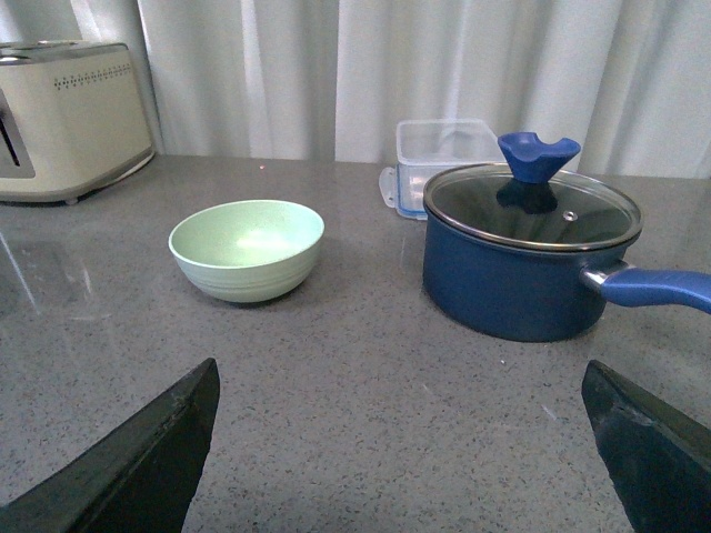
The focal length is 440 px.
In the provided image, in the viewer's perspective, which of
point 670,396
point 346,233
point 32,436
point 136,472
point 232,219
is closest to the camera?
point 136,472

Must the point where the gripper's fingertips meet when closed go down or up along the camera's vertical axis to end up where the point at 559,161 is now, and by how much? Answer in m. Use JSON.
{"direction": "up", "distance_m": 0.104}

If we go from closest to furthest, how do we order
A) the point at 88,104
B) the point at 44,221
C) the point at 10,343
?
the point at 10,343
the point at 44,221
the point at 88,104

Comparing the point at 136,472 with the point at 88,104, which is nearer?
the point at 136,472

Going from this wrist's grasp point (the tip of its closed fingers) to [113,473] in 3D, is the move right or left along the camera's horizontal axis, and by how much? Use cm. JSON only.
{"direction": "left", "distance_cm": 4.4}

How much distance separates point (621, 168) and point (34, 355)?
0.81m

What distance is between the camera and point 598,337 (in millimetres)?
350

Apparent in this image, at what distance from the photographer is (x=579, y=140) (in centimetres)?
67.8

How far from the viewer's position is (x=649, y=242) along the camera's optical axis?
50.3cm

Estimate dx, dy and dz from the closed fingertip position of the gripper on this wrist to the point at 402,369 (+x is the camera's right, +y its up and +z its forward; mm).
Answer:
(26, -48, 221)

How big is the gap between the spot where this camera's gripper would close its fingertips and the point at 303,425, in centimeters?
19.7

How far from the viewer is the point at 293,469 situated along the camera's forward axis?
0.25m

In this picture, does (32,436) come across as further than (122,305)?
No

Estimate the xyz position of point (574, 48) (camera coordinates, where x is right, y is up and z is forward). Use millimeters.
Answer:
(303, 310, 606)

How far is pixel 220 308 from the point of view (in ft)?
1.27

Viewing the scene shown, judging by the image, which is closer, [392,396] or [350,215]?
[392,396]

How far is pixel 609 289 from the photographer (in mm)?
288

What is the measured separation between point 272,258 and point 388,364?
17.7 cm

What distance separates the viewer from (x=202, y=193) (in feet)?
2.06

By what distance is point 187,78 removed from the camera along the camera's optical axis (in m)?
0.70

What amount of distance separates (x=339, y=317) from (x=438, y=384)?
0.348 feet

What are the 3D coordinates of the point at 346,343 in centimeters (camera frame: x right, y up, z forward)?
(-0.8, -5.6, 34.6)

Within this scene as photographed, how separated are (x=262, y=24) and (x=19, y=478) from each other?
62.8 centimetres

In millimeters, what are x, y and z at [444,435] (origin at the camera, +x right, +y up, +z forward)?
(55, -101, 270)

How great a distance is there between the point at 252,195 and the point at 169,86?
0.27m

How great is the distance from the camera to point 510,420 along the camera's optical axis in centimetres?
28.0

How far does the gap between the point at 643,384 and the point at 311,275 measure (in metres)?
0.28
